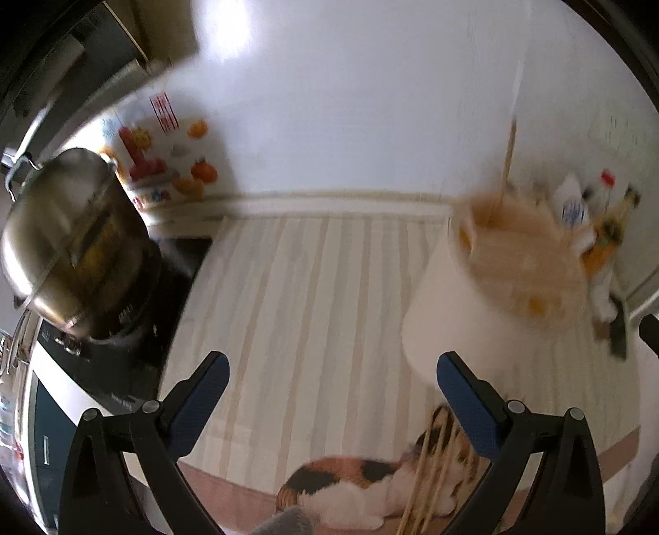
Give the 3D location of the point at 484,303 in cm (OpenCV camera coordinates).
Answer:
(10.1, 1.6, 14.2)

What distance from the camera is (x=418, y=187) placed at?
1.339 feet

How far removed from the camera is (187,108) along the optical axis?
29.4 cm

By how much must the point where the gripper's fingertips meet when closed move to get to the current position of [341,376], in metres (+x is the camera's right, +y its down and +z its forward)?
(0.014, 0.095, 0.185)

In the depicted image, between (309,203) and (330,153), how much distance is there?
0.115 m

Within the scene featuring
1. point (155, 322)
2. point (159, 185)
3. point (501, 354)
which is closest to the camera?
point (501, 354)

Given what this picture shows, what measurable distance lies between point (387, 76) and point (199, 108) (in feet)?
0.969

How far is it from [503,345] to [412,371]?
0.173m

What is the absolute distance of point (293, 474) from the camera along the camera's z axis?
246 mm

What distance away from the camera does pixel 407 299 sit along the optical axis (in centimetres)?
36.6

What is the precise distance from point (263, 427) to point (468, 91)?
0.538 metres

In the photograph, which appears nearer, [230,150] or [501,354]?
[501,354]

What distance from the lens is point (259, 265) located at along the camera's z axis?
42.4 centimetres

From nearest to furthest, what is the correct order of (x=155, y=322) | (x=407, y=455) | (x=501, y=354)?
(x=501, y=354), (x=407, y=455), (x=155, y=322)

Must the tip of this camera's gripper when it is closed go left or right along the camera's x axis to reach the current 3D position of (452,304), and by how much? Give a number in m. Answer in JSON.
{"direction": "right", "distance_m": 0.093}

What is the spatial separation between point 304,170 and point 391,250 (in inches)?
8.08

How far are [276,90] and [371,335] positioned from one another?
1.252ft

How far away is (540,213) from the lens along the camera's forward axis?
17.5cm

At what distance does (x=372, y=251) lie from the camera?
1.377 ft

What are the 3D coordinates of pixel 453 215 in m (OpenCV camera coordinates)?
(0.098, -0.051, 0.179)

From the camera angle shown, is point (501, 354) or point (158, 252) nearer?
point (501, 354)

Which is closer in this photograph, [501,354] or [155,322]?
[501,354]

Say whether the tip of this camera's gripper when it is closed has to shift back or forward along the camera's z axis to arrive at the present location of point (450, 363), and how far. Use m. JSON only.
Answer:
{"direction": "back", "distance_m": 0.041}

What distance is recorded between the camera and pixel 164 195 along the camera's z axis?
478 mm

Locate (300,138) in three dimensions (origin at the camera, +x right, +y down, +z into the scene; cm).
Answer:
(-4.9, -22.4, 35.4)

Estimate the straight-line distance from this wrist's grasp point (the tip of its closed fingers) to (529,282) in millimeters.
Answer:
153

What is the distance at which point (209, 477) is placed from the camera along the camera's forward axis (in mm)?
239
